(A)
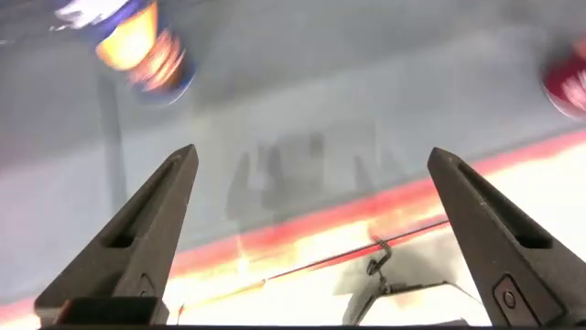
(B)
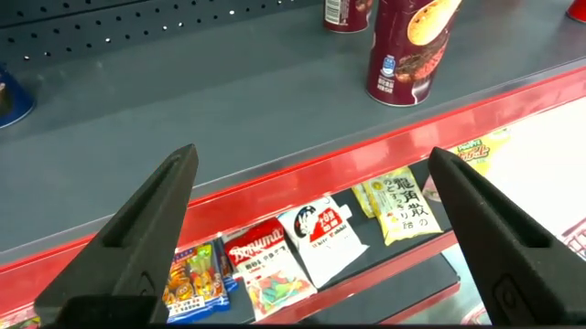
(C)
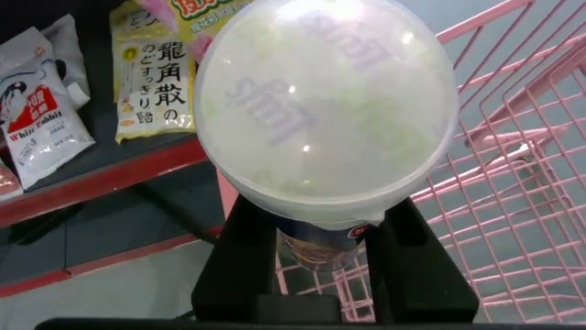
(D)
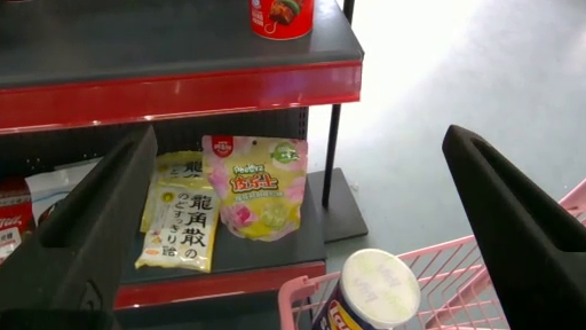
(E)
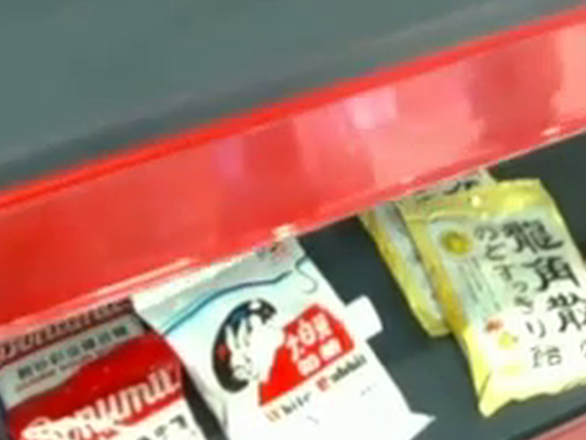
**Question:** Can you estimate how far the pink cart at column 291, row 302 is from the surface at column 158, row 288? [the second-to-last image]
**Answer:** 0.329 metres

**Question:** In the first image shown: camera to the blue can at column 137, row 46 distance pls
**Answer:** 0.247 metres

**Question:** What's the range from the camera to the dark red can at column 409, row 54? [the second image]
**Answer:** 0.258 metres

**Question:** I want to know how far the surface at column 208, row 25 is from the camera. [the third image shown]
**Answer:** 0.359 metres

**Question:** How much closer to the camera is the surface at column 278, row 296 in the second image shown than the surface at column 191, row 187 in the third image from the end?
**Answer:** 0.304 metres

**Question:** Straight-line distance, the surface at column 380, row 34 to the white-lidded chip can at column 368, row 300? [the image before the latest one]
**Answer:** 2.182 metres

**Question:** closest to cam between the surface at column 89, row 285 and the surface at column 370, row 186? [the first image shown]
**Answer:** the surface at column 89, row 285

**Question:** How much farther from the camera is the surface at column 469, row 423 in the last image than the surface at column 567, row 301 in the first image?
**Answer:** 0.560 metres

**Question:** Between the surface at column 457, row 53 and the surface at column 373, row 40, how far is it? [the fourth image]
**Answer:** 0.465 metres

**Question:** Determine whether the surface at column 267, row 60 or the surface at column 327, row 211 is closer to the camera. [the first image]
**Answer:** the surface at column 327, row 211

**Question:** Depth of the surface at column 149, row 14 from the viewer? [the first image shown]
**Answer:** 0.239 metres

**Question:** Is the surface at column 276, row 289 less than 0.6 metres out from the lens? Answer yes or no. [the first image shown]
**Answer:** yes

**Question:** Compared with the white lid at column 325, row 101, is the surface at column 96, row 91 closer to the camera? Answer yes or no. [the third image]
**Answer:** no

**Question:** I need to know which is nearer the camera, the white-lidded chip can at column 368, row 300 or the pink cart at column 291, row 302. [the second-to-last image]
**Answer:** the white-lidded chip can

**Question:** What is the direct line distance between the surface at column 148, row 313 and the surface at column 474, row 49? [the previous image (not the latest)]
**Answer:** 2.135 metres

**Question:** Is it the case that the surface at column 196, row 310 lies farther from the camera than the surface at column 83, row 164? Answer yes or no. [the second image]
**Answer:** yes

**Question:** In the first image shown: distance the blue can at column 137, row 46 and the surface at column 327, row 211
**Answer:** 0.214 metres

